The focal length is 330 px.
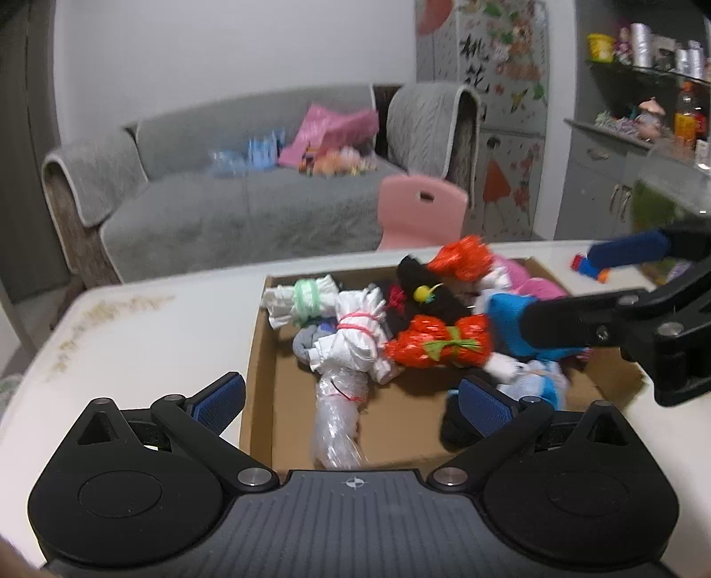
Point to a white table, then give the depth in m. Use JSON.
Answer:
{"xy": [156, 338], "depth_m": 0.343}

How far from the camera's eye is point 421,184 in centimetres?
84.7

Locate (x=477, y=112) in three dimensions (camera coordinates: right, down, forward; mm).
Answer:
(404, -632, 922)

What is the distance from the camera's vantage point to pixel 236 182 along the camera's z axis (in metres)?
1.140

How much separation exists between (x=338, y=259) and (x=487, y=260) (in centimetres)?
24.3

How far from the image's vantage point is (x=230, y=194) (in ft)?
3.460

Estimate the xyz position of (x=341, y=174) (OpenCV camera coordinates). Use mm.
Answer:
(-47, -460, 1133)

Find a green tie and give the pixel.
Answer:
(440, 343)

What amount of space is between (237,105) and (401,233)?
1.017 m

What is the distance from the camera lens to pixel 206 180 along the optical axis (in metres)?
1.193

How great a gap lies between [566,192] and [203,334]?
1.462 meters

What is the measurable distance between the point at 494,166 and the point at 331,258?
3.703 feet

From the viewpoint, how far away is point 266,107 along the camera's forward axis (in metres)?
1.283

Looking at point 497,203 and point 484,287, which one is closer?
point 484,287

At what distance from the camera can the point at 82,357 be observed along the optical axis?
0.310 meters

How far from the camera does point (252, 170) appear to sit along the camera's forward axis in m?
1.221

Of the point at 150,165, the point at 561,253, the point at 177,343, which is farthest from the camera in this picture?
the point at 150,165

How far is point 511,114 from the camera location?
3.708 ft

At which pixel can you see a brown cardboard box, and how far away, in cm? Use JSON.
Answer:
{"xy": [262, 356], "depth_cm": 26.1}

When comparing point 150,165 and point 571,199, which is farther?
point 150,165
